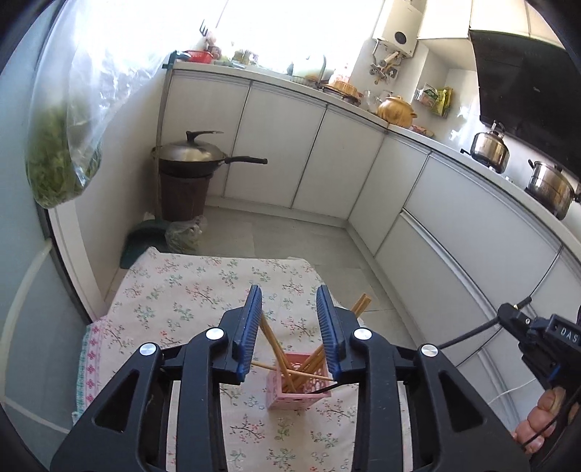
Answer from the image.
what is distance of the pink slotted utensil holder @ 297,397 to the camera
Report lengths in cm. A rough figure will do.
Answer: 25 cm
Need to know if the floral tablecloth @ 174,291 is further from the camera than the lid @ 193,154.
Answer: no
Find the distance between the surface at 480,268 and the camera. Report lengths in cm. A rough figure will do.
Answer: 58 cm
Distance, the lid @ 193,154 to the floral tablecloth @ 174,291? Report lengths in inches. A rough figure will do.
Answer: 23 in
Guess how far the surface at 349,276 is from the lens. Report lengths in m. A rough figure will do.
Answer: 1.13 m
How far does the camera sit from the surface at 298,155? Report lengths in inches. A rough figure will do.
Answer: 46 in
